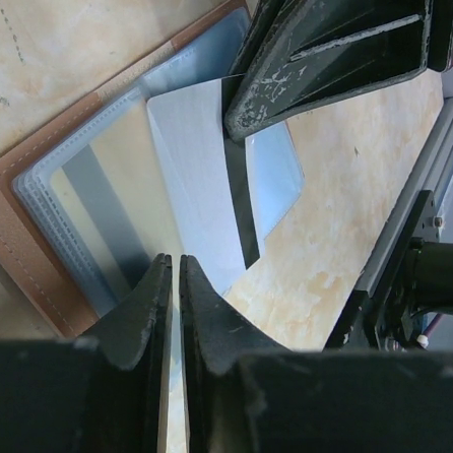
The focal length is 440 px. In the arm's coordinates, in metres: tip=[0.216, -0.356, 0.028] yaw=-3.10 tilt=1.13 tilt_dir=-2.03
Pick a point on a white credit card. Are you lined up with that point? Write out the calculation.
White credit card: at (194, 170)
Where the gripper would land if lowered straight down: (138, 263)
Gap right in the image ≈ 0.017 m
Gap up in the image ≈ 0.034 m
Image right, in the arm's axes = (cos(yaw), sin(yaw)) = (cos(-3.10), sin(-3.10)) = (-0.999, -0.042)
Image up, in the arm's axes = (-sin(yaw), cos(yaw)) = (0.042, -0.999)
Move = gap right * image right + gap up * image up = 0.017 * (-0.999, -0.042) + 0.034 * (0.042, -0.999) = (-0.016, -0.035) m
Goal = tip + move = (0.216, -0.356) + (-0.016, -0.035) = (0.200, -0.391) m
Length of the move = sqrt((-0.016)^2 + (-0.035)^2) = 0.038 m
Lined up (within 0.02 m)? 0.038 >= 0.02, so no
